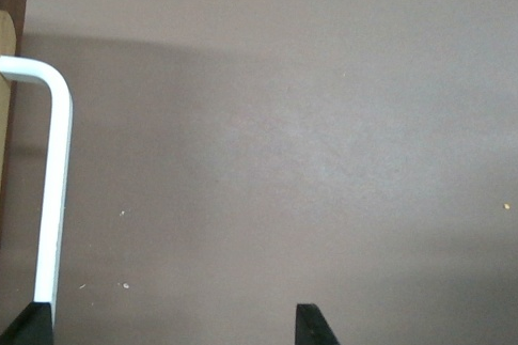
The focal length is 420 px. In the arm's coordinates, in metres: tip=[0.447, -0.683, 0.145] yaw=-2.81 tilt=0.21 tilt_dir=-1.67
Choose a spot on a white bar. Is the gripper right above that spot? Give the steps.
White bar: at (52, 197)
Where the gripper would land: (169, 271)
Offset right in the picture: about -0.048 m
Offset up in the picture: about 0.052 m
Picture right, in the arm's axes = (cos(yaw), sin(yaw)) = (cos(-2.81), sin(-2.81)) = (-0.946, -0.326)
Picture up, in the arm's axes = (-sin(yaw), cos(yaw)) = (0.326, -0.946)
Move = offset right * picture right + offset up * picture up = -0.048 * (-0.946, -0.326) + 0.052 * (0.326, -0.946) = (0.062, -0.034) m
Target = tip + move = (0.447, -0.683) + (0.062, -0.034) = (0.509, -0.717) m
Length of the move = sqrt(0.062^2 + (-0.034)^2) = 0.071 m
Lined up (within 0.02 m)? 0.071 >= 0.02, so no
